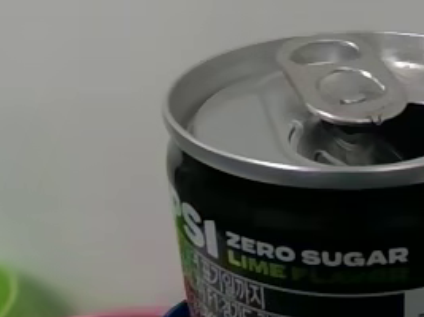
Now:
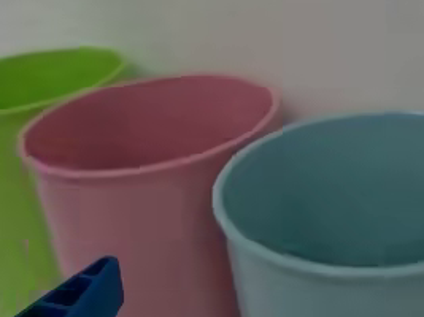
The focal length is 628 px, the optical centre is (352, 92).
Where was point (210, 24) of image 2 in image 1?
[125, 217]
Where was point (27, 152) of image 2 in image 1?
out of view
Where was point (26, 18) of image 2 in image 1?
out of view
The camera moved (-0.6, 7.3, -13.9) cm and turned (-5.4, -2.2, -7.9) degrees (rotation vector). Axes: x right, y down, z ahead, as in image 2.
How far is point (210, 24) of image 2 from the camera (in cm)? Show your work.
In image 1: (125, 217)
Lens distortion: small
With the camera's turn undone = (125, 217) rotated by (5.4, 2.2, 7.9) degrees = (144, 126)
Shift in y = 126 - 24 = 102 px
Pixels from centre = 126 - 92 = 34 px
Depth = (focal length · move down - pixels from centre · move ahead) / shift = (628 · 7.3 - 34 · (-13.9)) / 102 = (4584.4 - (-472.6)) / 102 = 5057 / 102 = 49.6 cm
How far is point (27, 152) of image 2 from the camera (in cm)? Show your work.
In image 1: out of view, so can't triangulate
Estimated depth ≈ 37.9 cm
